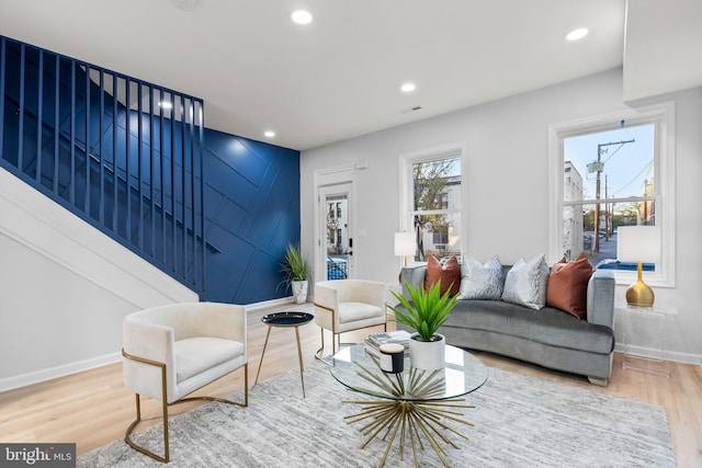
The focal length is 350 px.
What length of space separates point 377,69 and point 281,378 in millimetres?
2812

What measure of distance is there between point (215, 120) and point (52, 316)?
9.20 feet

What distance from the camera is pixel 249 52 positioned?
2.91 m

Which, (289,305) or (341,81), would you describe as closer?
(341,81)

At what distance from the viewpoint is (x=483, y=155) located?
4.08 metres

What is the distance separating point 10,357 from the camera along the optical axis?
2.65 meters

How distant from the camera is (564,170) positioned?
3643mm

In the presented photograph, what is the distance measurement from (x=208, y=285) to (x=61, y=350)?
1.99 meters

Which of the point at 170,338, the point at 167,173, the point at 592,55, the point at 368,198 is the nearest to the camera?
the point at 170,338

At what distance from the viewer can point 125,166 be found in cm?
378

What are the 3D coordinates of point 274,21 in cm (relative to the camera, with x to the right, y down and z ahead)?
(-55, -152, 251)

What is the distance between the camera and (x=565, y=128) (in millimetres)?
3557

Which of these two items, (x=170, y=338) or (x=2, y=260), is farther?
(x=2, y=260)

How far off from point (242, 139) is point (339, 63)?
2.67m

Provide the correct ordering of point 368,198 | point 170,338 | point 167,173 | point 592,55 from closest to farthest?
point 170,338
point 592,55
point 167,173
point 368,198

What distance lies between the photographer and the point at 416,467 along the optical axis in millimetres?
1632

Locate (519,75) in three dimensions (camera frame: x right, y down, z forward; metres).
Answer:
(1.61, -1.52, 3.36)

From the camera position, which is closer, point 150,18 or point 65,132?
point 150,18

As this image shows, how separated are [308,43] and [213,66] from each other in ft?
3.18

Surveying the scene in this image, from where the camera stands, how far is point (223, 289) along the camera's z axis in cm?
499

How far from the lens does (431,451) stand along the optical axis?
1.81m

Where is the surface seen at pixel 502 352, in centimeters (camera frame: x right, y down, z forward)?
(133, 104, 307)

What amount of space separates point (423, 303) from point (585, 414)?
1310 millimetres
